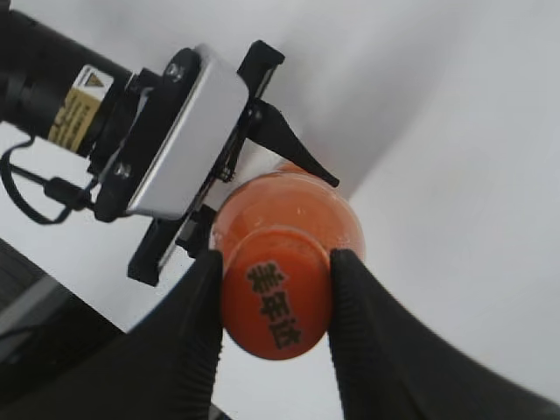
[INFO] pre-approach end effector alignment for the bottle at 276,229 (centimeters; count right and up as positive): (0.0, 1.6)
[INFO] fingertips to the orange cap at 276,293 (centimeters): 1.6
